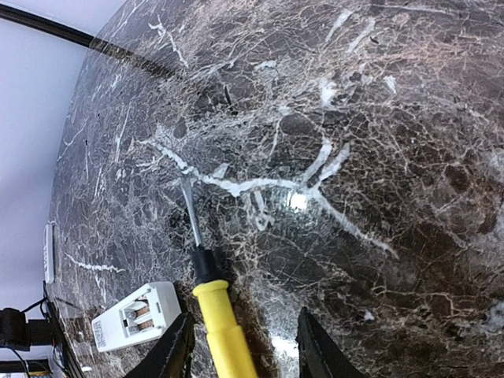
Operator: What distance lies between the yellow-handled screwdriver and the tips of the gripper? Round it. Tell me briefly.
Robot: Something like 0.04 meters.
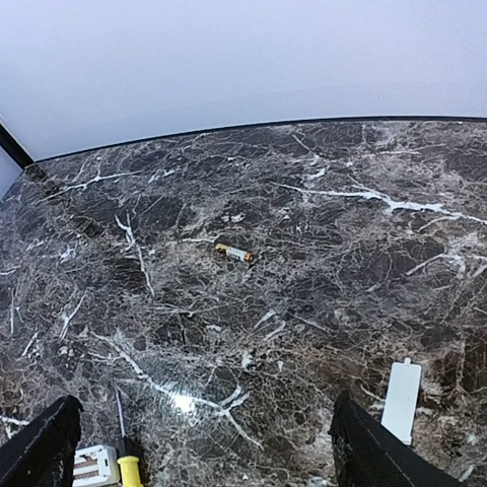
Operator: What distance lies between the yellow-handled screwdriver and the tips of the gripper? Round it. Tell me briefly.
Robot: Something like 0.22 meters.
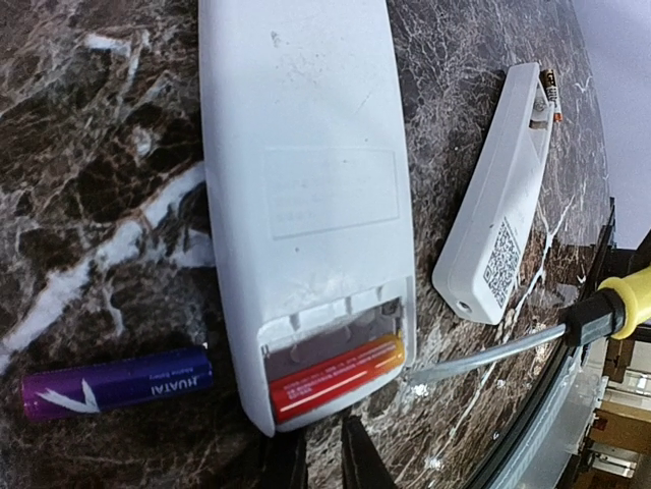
Operator: What distance lies between the screwdriver and the tips of the gripper? Round it. Tell me briefly.
Robot: Something like 0.09 meters.
